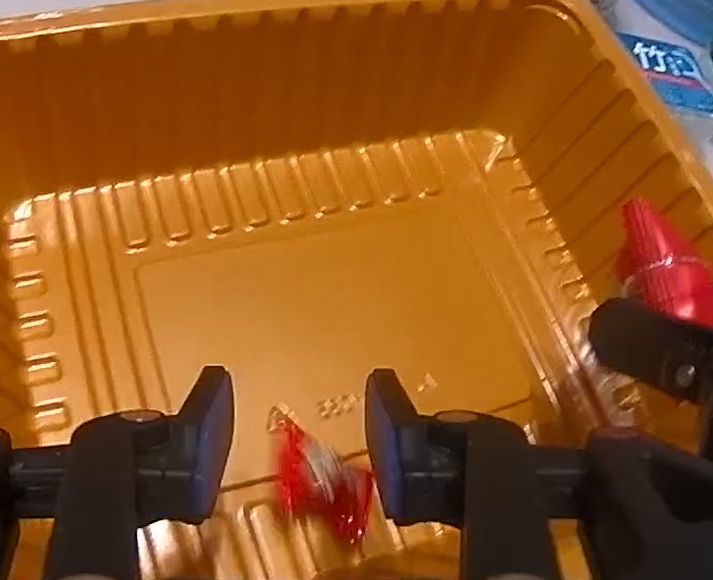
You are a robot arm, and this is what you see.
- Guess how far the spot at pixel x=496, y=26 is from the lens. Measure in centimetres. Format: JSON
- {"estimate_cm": 28.3}
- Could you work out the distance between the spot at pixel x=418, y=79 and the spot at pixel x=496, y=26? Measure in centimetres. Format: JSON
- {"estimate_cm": 4.0}
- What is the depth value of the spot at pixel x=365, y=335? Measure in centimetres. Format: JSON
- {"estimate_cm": 26.1}
